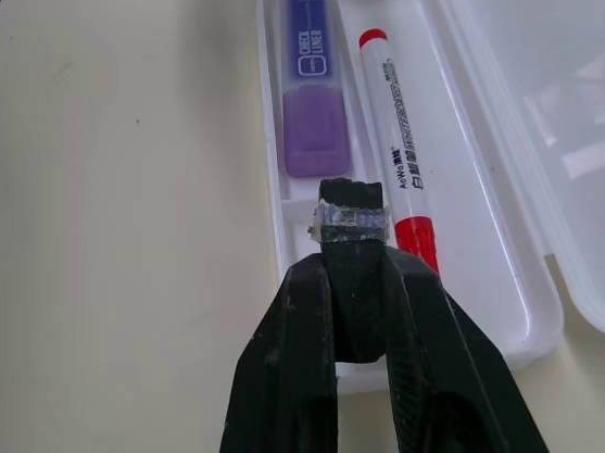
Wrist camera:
Question: Find a slim red marker and give the pixel.
Answer: (400, 152)

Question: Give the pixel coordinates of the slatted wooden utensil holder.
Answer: not found

